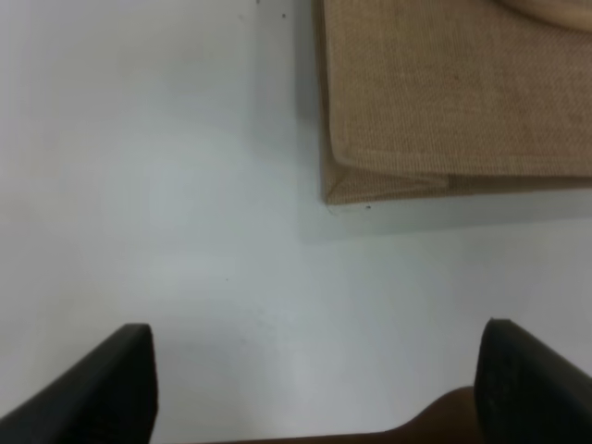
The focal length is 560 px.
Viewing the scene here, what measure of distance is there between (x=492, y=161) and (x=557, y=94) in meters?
0.076

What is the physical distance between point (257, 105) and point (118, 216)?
12.7cm

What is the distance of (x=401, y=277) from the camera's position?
1.258 ft

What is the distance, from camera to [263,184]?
0.399 meters

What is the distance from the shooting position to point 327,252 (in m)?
0.387

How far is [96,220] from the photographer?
38.9 cm

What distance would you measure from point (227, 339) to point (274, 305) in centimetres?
3.8

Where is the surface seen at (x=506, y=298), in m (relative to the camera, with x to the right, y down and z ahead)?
(0.142, 0.054, 0.382)

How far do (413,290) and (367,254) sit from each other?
39 mm

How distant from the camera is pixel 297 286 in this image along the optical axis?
38.0 centimetres

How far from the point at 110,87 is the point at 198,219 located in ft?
0.399

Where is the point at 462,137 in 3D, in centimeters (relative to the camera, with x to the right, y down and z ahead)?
(10.6, -5.2, 36.0)

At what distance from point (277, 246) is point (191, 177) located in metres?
0.079

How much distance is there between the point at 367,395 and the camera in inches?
14.30

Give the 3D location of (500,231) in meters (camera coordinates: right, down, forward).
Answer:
(0.143, 0.009, 0.394)

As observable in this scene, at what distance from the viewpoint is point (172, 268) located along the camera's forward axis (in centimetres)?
38.1

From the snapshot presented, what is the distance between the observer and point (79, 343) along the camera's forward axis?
367 mm

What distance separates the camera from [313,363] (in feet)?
1.205
